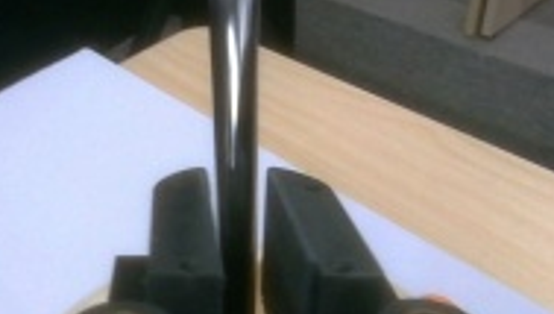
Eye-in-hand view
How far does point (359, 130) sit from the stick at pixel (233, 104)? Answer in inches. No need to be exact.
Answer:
11in
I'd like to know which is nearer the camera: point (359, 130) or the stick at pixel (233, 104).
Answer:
the stick at pixel (233, 104)
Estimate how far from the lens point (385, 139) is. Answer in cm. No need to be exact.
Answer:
37cm
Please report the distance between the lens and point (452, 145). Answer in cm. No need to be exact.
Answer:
37cm
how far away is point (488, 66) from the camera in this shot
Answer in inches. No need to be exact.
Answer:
67in
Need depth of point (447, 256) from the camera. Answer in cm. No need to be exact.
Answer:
28cm
